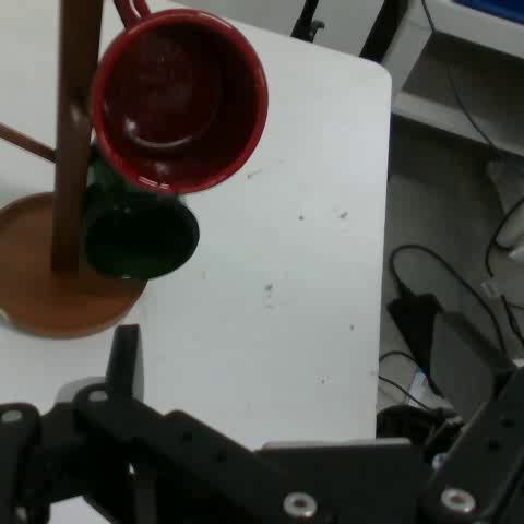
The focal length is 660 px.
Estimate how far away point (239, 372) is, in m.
0.549
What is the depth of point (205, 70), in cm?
41.5
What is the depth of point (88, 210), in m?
0.478
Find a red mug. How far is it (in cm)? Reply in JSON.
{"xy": [180, 97], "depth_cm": 42.8}
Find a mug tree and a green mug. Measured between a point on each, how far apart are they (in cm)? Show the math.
Mug tree: pixel (74, 131), depth ≈ 42.6 cm
Green mug: pixel (142, 229), depth ≈ 52.6 cm
Difference in the image plane ≈ 7.0 cm
Depth difference = 52.6 - 42.6 = 10.0 cm
Straight-line distance = √(difference in the image plane² + depth difference²) = √(7.0² + 10.0²) = 12.2 cm
